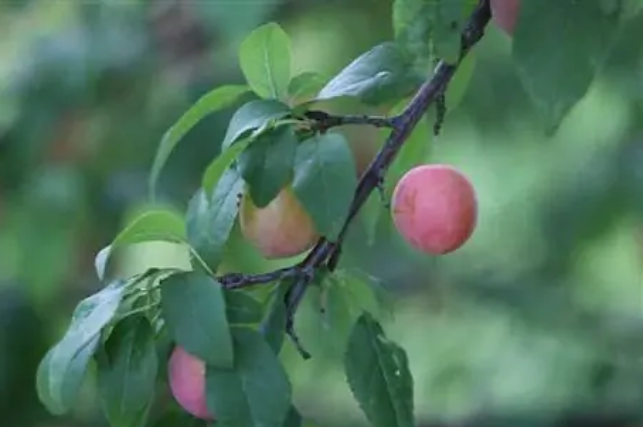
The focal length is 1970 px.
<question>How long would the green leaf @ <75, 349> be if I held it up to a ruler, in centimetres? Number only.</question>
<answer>4.6</answer>
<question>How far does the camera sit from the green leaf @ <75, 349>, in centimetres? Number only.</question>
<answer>63.0</answer>
